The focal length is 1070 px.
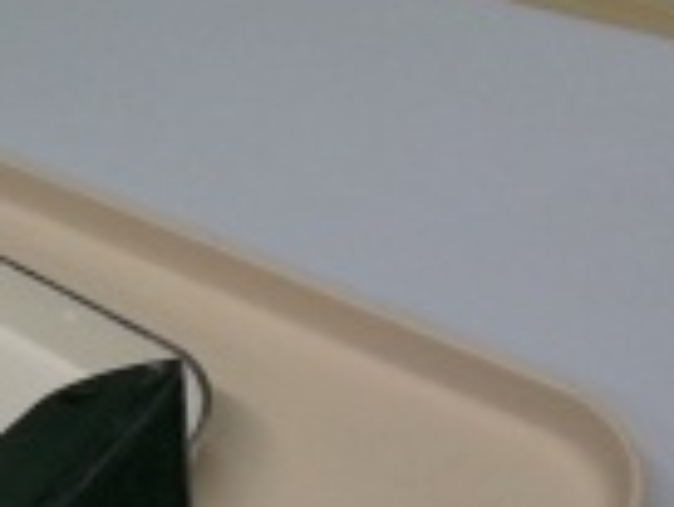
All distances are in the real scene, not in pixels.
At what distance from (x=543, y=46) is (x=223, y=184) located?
0.15 meters

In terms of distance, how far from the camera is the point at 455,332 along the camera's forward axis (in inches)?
11.84

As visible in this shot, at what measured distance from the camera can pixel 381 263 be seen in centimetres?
33.2

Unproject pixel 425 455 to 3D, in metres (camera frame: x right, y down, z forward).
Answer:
(0.022, 0.049, 0.258)

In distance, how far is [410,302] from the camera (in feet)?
1.03

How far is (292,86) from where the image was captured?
1.418 ft

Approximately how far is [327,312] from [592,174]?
119 millimetres

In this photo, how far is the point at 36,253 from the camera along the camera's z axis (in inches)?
13.52

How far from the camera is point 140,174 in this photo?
1.262 feet

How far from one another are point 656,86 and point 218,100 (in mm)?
169

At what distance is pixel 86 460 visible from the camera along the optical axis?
0.08m

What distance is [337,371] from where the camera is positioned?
0.29 m

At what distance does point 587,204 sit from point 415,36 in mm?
145

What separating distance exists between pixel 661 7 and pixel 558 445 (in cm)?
34.5

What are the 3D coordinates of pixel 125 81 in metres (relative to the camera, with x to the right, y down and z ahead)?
(-0.081, -0.067, 0.444)

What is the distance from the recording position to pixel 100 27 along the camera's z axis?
489mm

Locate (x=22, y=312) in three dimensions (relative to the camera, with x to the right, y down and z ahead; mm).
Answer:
(-87, 17, 317)

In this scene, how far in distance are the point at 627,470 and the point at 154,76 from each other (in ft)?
0.92
